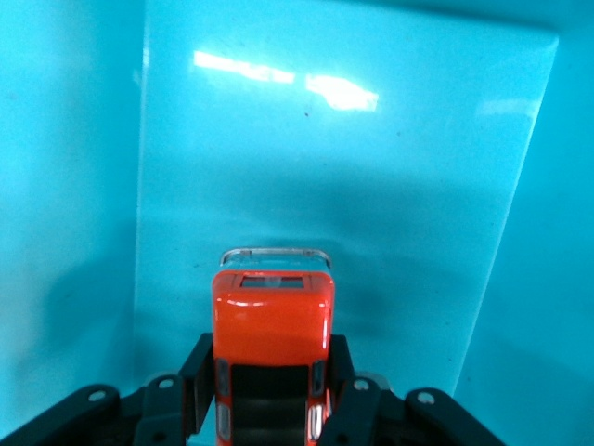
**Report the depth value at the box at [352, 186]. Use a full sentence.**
The z-distance from the camera to the box at [352, 186] is 20.6 cm.

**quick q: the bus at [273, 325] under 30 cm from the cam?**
yes

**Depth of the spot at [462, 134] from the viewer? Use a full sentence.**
Along the camera's viewing axis, the spot at [462, 134] is 19.7 cm out.

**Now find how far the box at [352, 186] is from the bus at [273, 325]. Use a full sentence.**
The Euclidean distance from the bus at [273, 325] to the box at [352, 186] measures 10.6 cm.

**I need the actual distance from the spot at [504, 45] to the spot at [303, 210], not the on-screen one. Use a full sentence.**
A straight line from the spot at [504, 45] to the spot at [303, 210] would be 13.7 cm long.

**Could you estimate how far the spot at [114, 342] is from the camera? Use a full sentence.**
Looking through the camera, the spot at [114, 342] is about 21.5 cm away.

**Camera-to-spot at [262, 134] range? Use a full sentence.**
From where the picture was taken, the spot at [262, 134] is about 20.1 cm away.

